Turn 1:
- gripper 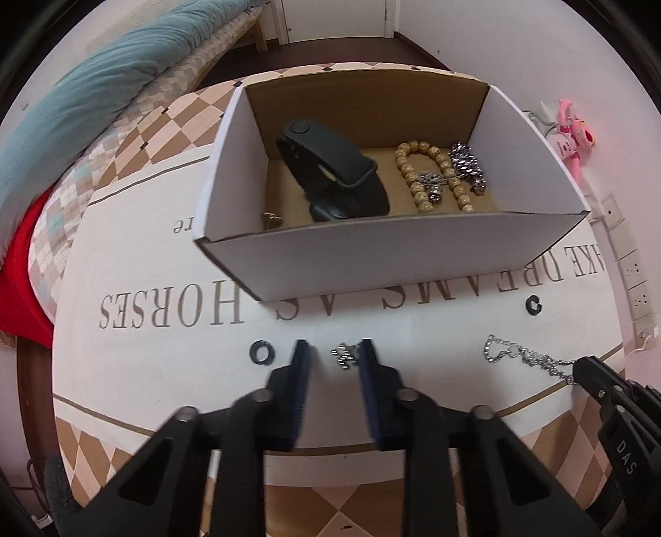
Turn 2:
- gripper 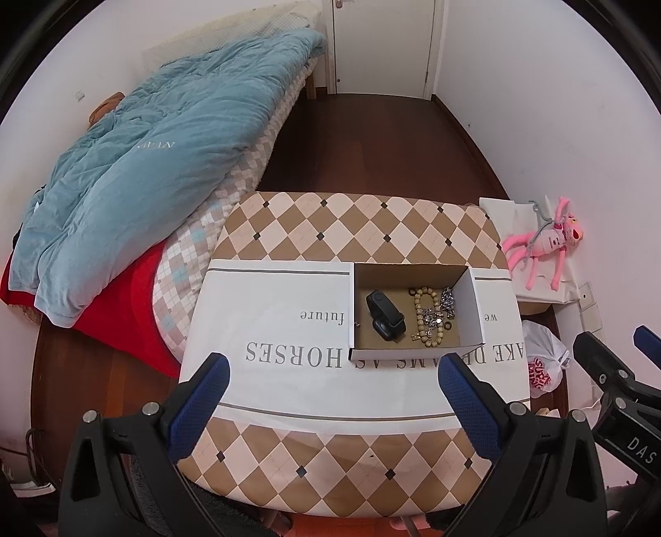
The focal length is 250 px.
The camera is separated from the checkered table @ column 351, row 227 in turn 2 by forty-six centimetres.
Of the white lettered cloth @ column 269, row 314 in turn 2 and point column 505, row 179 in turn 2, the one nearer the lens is the white lettered cloth @ column 269, row 314 in turn 2.
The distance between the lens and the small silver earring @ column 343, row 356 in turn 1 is thirteen centimetres.
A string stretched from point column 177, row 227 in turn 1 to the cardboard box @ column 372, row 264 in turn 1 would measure fifteen centimetres.
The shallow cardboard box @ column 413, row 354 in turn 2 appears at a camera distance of thirty-one centimetres.
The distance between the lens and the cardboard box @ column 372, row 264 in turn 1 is eleven centimetres.
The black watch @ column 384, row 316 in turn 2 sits thirty-three centimetres from the camera.
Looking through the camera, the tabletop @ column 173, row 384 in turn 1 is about thirteen centimetres away.
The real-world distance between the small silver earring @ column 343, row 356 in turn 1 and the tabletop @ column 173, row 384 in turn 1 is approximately eleven centimetres.
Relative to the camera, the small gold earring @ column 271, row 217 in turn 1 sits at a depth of fifteen centimetres.
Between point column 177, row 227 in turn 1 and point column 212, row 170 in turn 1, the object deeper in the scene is point column 177, row 227 in turn 1.
